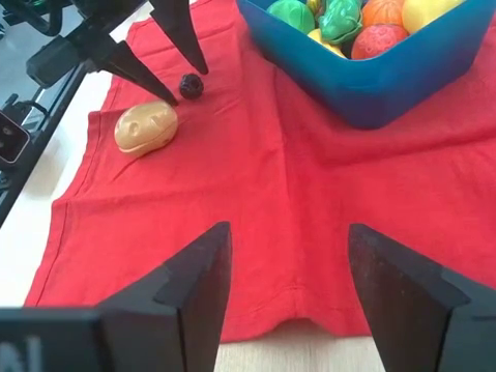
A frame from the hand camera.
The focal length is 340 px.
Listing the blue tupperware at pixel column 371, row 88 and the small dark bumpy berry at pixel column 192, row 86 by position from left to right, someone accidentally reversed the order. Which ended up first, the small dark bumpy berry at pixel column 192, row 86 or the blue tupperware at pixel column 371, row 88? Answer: the blue tupperware
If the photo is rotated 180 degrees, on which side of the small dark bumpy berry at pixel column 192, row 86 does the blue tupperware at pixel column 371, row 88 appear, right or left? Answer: left
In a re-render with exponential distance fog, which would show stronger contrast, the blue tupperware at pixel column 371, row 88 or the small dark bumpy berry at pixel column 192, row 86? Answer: the blue tupperware
